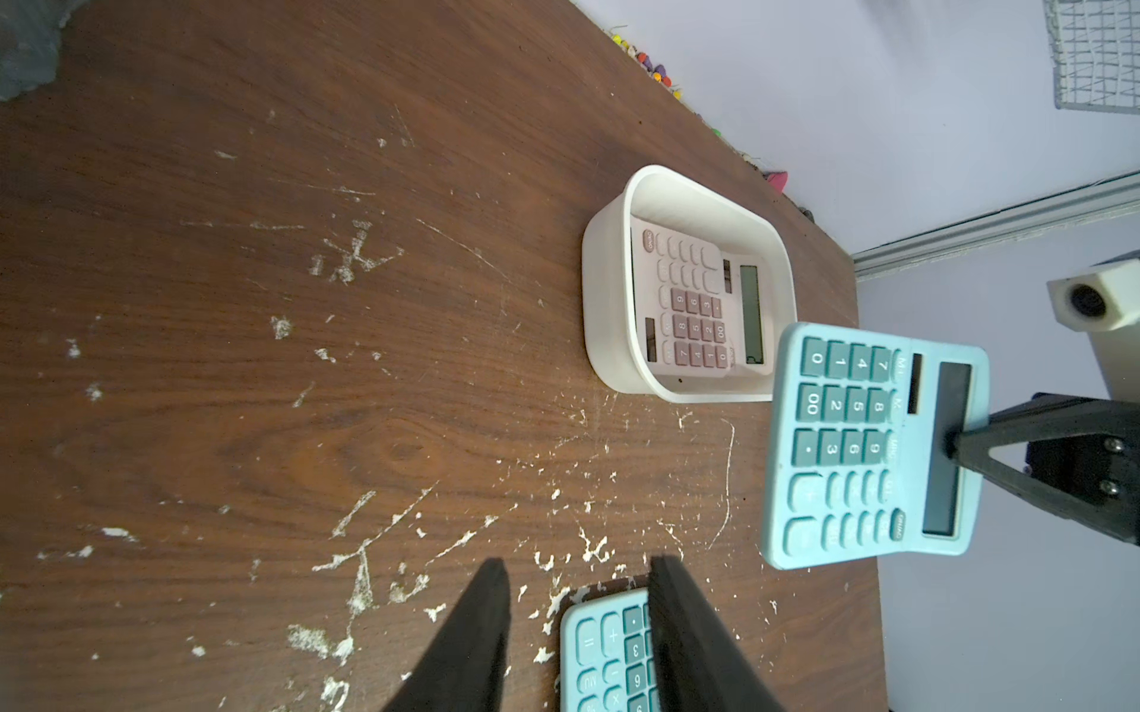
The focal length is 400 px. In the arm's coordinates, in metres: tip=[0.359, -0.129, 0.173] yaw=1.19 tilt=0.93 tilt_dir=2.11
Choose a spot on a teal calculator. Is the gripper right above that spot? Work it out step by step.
Teal calculator: pixel (868, 490)
Going straight down, the gripper lands at: (574, 577)
Error right in the image ≈ 0.201 m
Error up in the image ≈ 0.005 m
Image right, in the arm's axes = (cos(yaw), sin(yaw)) = (cos(1.19), sin(1.19)) = (0.372, 0.928)
Image up, in the arm's axes = (-sin(yaw), cos(yaw)) = (-0.928, 0.372)
Move = error right · image right + error up · image up = 0.201 · (0.372, 0.928) + 0.005 · (-0.928, 0.372) = (0.070, 0.188) m
Target = tip + move = (0.359, -0.129) + (0.070, 0.188) = (0.429, 0.059) m
Length of the move = √(0.070² + 0.188²) = 0.201 m
Lined up (within 0.02 m)? 0.201 ≥ 0.02, so no
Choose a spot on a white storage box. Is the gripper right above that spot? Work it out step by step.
White storage box: pixel (662, 199)
Going straight down, the gripper lands at: (574, 577)
Error right in the image ≈ 0.172 m
Error up in the image ≈ 0.210 m
Image right, in the arm's axes = (cos(yaw), sin(yaw)) = (cos(1.19), sin(1.19)) = (0.372, 0.928)
Image up, in the arm's axes = (-sin(yaw), cos(yaw)) = (-0.928, 0.372)
Move = error right · image right + error up · image up = 0.172 · (0.372, 0.928) + 0.210 · (-0.928, 0.372) = (-0.131, 0.238) m
Target = tip + move = (0.359, -0.129) + (-0.131, 0.238) = (0.228, 0.109) m
Length of the move = √((-0.131)² + 0.238²) = 0.272 m
Lined up (within 0.02 m)? 0.272 ≥ 0.02, so no
